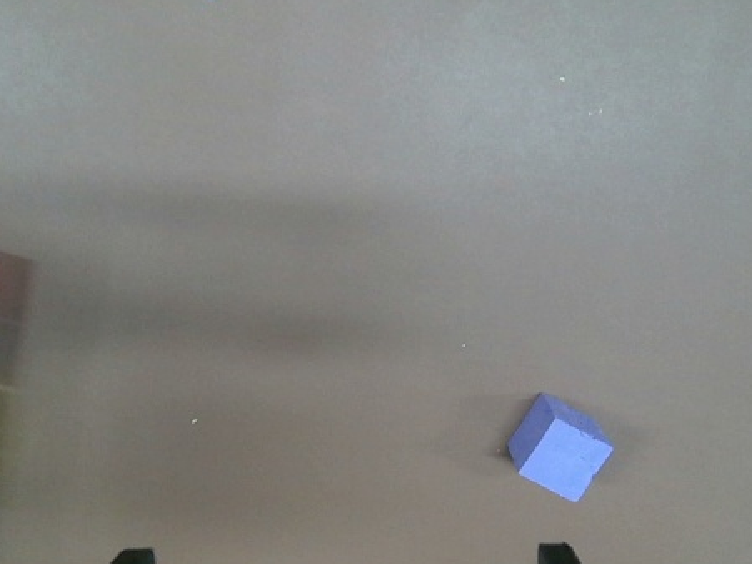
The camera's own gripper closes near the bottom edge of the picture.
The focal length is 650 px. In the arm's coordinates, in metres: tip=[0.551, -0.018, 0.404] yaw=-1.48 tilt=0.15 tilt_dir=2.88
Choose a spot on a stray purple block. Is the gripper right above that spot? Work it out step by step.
Stray purple block: pixel (559, 448)
Spot straight below the gripper: (399, 268)
Error right in the image ≈ 0.134 m
Error up in the image ≈ -0.142 m
Image right, in the arm's axes = (cos(yaw), sin(yaw)) = (cos(-1.48), sin(-1.48)) = (0.091, -0.996)
Image up, in the arm's axes = (-sin(yaw), cos(yaw)) = (0.996, 0.091)
Move = error right × image right + error up × image up = 0.134 × (0.091, -0.996) + (-0.142) × (0.996, 0.091) = (-0.129, -0.146) m
Goal = tip + move = (0.551, -0.018) + (-0.129, -0.146) = (0.422, -0.164) m
Distance to move = √((-0.129)² + (-0.146)²) = 0.195 m
Lined up (within 0.02 m)? 0.195 ≥ 0.02, so no
